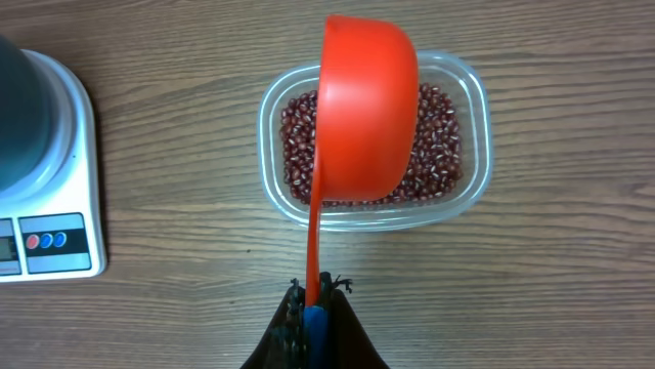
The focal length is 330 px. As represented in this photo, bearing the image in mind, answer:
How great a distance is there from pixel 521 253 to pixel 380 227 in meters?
0.145

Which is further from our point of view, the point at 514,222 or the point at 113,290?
the point at 113,290

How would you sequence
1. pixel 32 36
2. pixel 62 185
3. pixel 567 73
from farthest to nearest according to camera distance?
1. pixel 32 36
2. pixel 62 185
3. pixel 567 73

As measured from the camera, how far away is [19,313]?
0.333m

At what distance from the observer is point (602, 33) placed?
28.0cm

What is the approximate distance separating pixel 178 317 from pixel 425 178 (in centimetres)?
26.0

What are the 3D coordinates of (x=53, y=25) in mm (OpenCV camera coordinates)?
(-276, -161, 336)

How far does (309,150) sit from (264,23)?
14.3cm

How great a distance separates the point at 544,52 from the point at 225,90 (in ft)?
0.942

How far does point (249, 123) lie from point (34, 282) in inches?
10.70

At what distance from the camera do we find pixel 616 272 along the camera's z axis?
274mm

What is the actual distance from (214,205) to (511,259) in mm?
269

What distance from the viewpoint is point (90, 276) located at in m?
0.312

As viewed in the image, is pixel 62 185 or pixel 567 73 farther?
pixel 62 185

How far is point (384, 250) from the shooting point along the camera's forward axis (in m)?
0.295

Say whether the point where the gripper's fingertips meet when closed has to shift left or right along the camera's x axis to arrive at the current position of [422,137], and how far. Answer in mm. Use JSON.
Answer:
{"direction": "right", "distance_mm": 76}

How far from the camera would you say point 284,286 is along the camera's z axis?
0.304 meters

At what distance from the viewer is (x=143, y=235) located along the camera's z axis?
320 mm

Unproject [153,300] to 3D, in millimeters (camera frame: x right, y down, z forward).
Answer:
(-165, 113, 318)

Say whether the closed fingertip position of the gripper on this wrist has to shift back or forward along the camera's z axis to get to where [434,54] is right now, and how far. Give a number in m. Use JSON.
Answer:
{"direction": "forward", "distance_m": 0.128}

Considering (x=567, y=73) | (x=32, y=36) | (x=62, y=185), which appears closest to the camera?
(x=567, y=73)

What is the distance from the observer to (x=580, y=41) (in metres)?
0.282

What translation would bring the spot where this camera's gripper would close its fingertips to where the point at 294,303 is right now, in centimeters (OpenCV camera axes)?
(-0.7, -0.6, -1.4)

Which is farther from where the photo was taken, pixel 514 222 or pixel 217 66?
pixel 217 66

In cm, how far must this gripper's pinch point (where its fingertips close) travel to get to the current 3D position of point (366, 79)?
6.8

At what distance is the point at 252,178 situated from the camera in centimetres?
31.0

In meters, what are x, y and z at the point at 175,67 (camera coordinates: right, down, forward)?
(-0.145, -0.113, 0.321)
